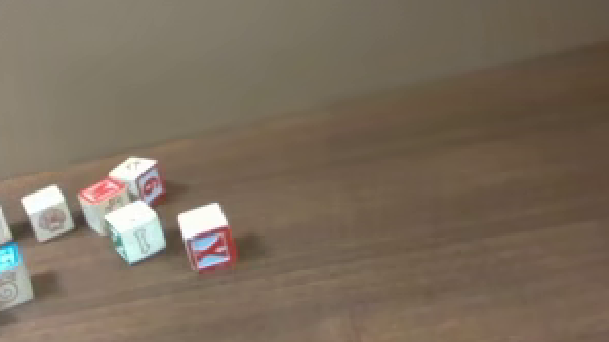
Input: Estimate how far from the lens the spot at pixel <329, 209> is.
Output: About 18.9 in
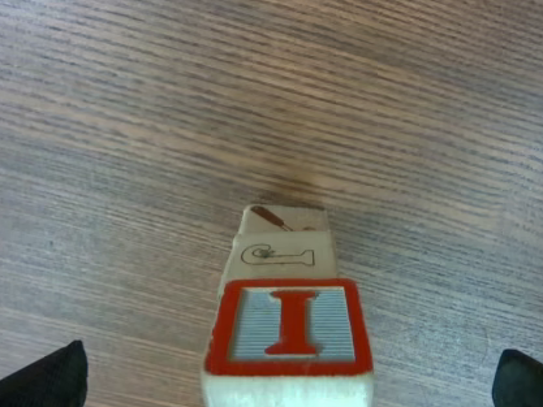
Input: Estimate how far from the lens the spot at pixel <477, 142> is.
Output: About 5.5 in
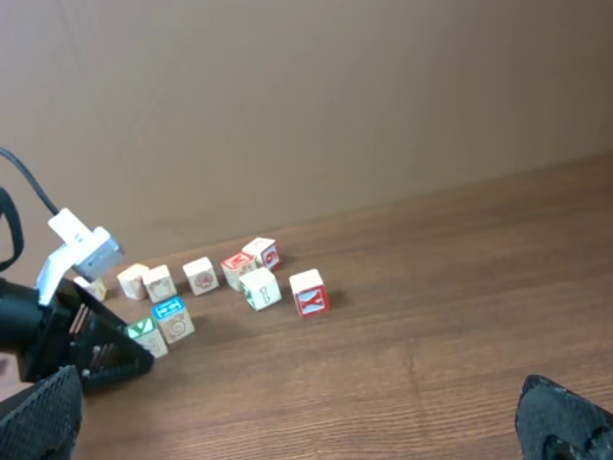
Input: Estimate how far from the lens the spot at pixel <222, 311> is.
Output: About 18.9 in
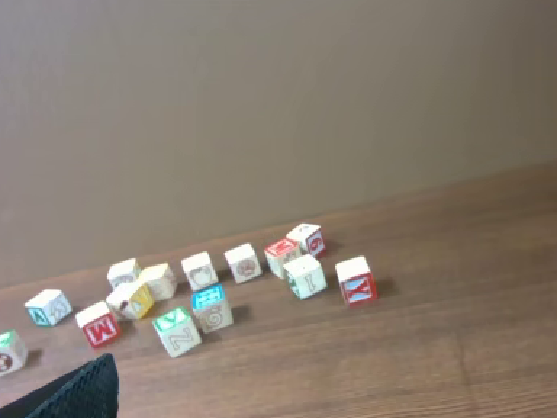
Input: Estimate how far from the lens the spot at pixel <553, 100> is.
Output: About 21.7 in
